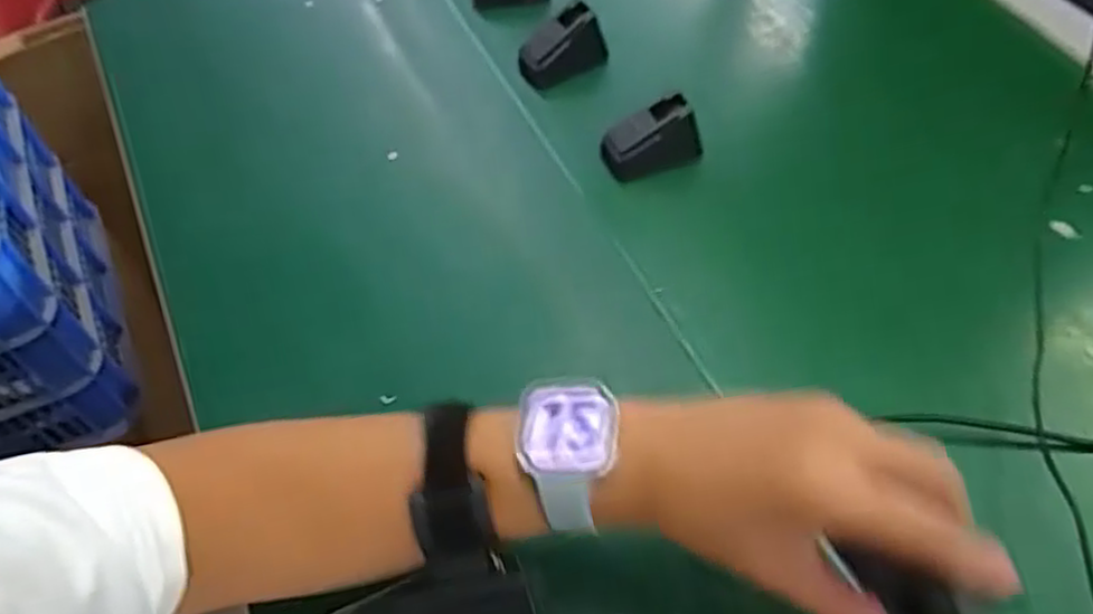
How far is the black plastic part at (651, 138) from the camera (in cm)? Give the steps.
Edges: (601, 157), (697, 124)
Real size ≈ 7.4 cm
Size in pixels = √((697 − 601)² + (157 − 124)²) = 102 px
Focal length ≈ 810 px
Distance = focal length × real size / size in pixels = 810 × 7.4 / 102 = 58.8 cm
